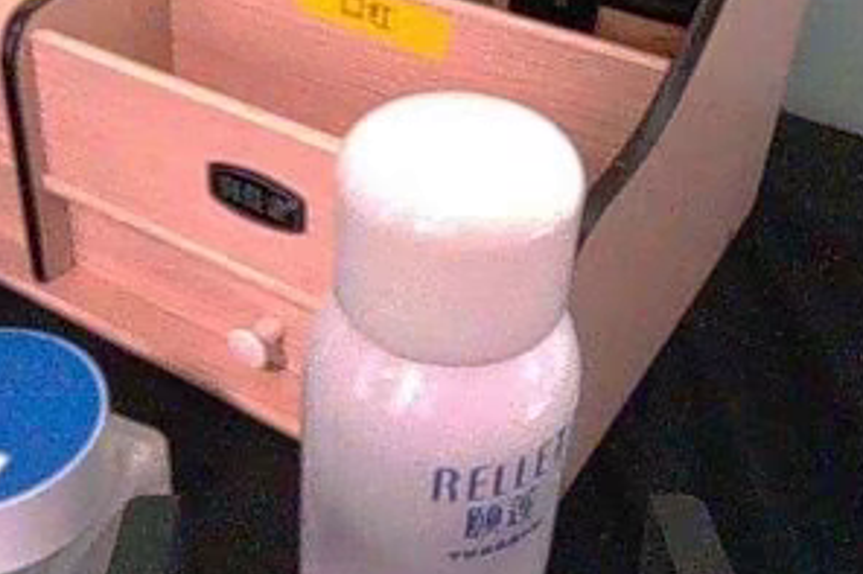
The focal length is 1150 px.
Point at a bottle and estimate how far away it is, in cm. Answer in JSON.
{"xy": [441, 380], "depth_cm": 16.3}
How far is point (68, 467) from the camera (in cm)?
22.7
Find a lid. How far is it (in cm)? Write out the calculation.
Location: (462, 182)
Edges: (457, 363), (464, 95)
Size in the image = sqrt((464 - 457)^2 + (363 - 95)^2) = 268 px
True size ≈ 3.9 cm
Distance = focal length * true size / size in the image = 1150 * 3.9 / 268 = 16.7 cm
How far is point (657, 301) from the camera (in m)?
0.319
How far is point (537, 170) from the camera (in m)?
0.157
